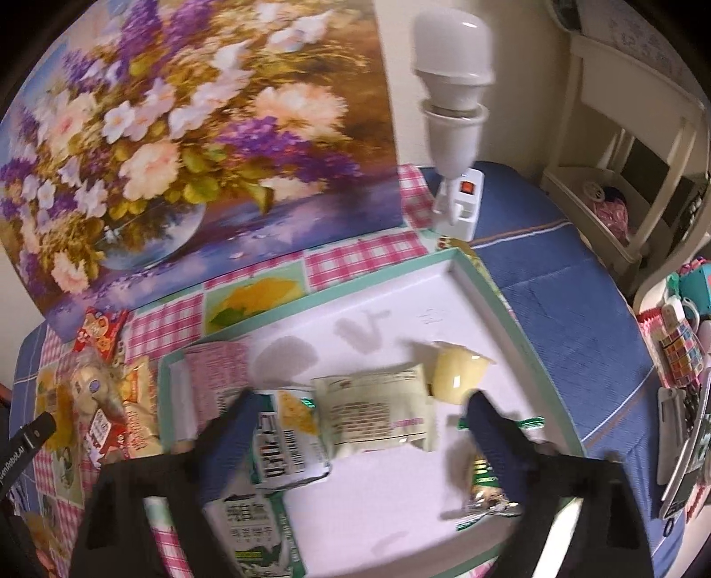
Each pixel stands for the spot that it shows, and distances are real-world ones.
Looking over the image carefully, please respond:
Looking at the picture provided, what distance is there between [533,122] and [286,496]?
1.896ft

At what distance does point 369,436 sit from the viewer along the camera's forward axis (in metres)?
0.165

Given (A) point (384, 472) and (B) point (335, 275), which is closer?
(A) point (384, 472)

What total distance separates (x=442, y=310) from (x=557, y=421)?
137mm

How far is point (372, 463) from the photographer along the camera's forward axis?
0.171m

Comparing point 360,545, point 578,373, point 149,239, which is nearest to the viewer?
point 360,545

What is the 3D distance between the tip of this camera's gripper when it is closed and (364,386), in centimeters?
5.7

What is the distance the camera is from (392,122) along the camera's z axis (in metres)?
0.210

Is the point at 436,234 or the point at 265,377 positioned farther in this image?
the point at 436,234

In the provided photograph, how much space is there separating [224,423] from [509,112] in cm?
49.3

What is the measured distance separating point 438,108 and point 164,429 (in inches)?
11.43

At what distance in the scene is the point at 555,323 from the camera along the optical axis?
0.699ft

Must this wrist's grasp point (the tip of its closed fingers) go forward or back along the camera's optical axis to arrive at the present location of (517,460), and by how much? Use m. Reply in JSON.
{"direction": "back", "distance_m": 0.069}

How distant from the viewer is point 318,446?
161 mm

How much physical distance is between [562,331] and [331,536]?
26.3 centimetres

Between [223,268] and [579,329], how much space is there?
38.0 centimetres

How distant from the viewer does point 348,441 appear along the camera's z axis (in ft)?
0.542

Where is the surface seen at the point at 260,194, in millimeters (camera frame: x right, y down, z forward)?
(-95, -113, 231)

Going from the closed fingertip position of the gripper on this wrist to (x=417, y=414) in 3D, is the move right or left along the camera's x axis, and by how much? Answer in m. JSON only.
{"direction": "right", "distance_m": 0.037}

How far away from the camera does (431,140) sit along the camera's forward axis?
0.132 meters

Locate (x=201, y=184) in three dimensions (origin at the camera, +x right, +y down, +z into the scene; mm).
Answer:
(-150, -122, 207)

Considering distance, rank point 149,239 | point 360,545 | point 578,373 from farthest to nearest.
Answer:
point 149,239 → point 578,373 → point 360,545

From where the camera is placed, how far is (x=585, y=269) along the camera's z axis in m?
0.241

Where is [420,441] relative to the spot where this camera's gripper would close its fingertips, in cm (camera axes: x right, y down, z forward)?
(3.8, 4.7, 3.1)

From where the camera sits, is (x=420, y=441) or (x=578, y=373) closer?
(x=420, y=441)

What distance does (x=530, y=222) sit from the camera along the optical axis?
284 mm

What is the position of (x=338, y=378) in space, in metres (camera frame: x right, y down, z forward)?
(-0.016, 0.050, 0.202)
